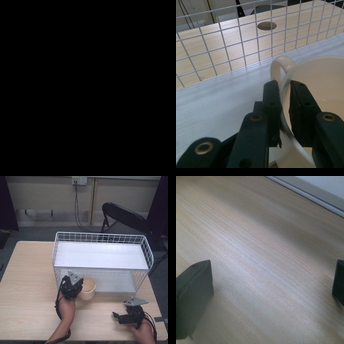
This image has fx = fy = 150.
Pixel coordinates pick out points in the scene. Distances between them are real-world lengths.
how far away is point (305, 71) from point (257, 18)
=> 32.7 centimetres.
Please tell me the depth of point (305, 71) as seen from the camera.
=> 14.6 centimetres.
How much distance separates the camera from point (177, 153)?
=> 16.7 centimetres.
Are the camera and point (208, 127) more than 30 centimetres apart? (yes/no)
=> No.
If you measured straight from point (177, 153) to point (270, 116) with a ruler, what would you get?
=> 14.1 centimetres.
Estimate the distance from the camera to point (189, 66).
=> 29.2 centimetres.
